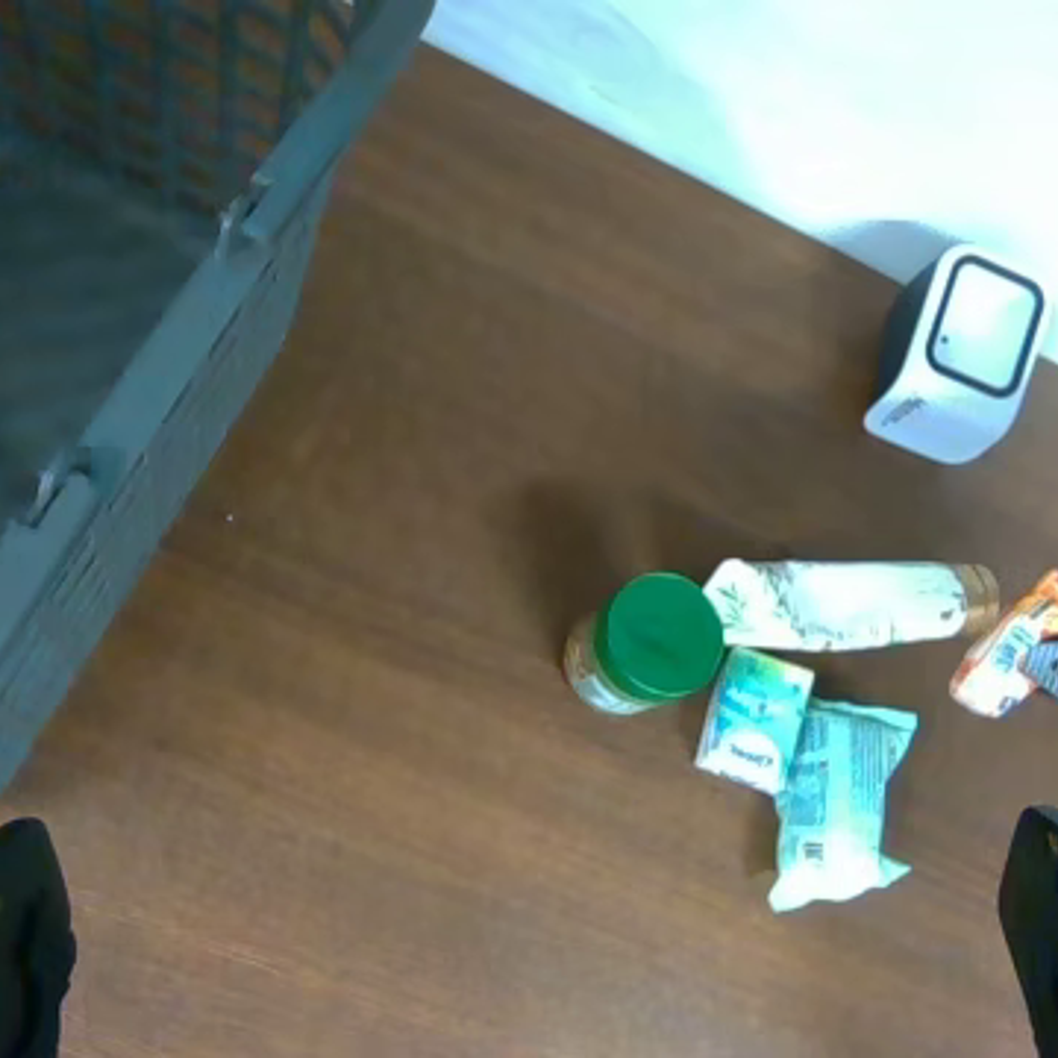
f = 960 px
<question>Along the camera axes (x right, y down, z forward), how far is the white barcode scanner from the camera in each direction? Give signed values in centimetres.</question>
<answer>[28.5, -13.8, 64.3]</answer>
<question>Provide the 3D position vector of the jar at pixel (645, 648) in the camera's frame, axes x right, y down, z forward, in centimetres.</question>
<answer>[5.3, 6.1, 50.1]</answer>
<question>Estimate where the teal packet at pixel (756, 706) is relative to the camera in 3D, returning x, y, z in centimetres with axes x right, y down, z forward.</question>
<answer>[12.5, 10.3, 56.0]</answer>
